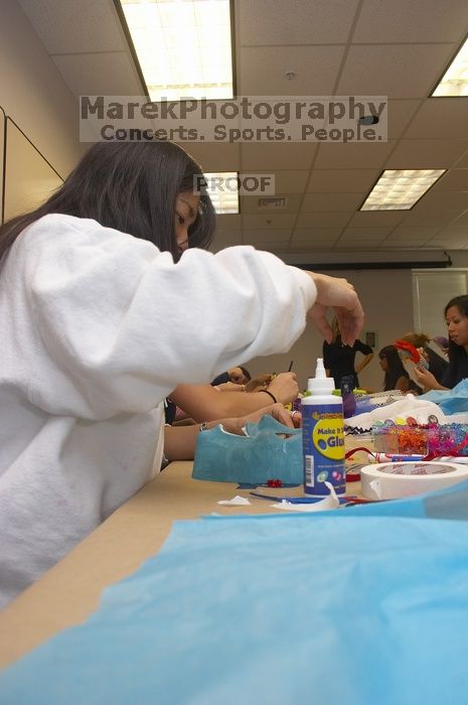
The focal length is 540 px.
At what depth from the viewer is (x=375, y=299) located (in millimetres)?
6902

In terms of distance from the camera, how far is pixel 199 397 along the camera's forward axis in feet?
4.58

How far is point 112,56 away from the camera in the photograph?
2773 millimetres

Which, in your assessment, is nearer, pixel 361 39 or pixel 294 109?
pixel 361 39

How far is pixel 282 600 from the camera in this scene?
0.99ft

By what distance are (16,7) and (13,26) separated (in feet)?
0.31

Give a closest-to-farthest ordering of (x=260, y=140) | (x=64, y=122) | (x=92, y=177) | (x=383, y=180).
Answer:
(x=92, y=177)
(x=64, y=122)
(x=260, y=140)
(x=383, y=180)

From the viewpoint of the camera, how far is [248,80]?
9.76 feet

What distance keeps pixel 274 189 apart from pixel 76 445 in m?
4.19

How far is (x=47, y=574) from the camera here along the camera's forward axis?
1.27 ft

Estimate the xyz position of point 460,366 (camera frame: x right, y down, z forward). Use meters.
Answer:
(1.34, 0.08, 3.21)

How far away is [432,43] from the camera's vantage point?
271 centimetres

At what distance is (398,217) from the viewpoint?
214 inches

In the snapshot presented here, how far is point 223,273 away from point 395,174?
4207mm

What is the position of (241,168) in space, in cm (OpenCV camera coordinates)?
(5, -140, 412)

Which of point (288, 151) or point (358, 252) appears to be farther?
point (358, 252)

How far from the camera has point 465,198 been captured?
494 centimetres

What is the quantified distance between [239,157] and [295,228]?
1831mm

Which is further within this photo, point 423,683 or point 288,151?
point 288,151

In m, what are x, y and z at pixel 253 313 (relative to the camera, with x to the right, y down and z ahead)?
(0.02, -0.04, 0.59)

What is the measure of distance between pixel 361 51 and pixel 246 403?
223 centimetres

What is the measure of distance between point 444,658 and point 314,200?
4848 millimetres

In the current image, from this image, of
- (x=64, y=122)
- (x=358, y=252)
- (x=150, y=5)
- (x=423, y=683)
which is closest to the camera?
(x=423, y=683)
